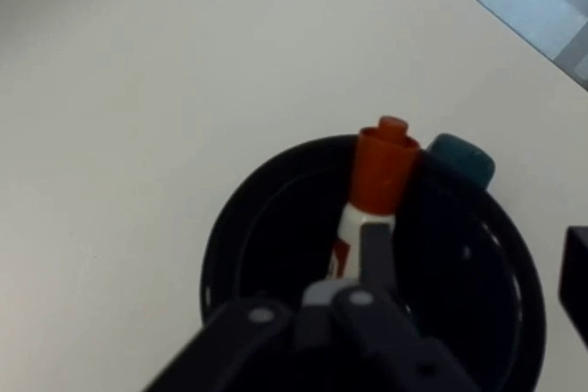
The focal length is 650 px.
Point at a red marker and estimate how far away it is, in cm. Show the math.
Position in the image: (386, 147)
Edges: (349, 194), (398, 206)
Apparent span = sqrt((398 - 349)^2 + (206 - 194)^2) = 50 px
True span ≈ 1.5 cm
Distance from the camera = focal length * true span / apparent span = 650 * 1.5 / 50 = 19.5 cm
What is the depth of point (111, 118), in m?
0.293
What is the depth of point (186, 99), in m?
0.307
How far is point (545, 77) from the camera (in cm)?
37.3
